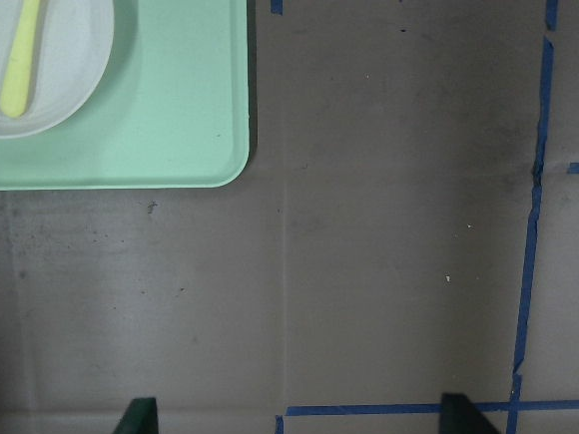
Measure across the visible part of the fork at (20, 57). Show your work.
Actual span ≈ 2.2 cm
Edges: (9, 55), (33, 60)
Span in the image = √((33 − 9)² + (60 − 55)²) = 25 px
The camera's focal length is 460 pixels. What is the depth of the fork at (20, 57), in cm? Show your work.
Depth = focal length × actual span ÷ span in the image = 460 × 2.2 ÷ 25 = 40.5 cm
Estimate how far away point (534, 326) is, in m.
0.452
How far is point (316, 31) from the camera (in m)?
0.396
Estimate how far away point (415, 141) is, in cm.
41.5
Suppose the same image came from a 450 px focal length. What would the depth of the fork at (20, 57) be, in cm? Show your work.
Depth = focal length × actual span ÷ span in the image = 450 × 2.2 ÷ 25 = 39.6 cm
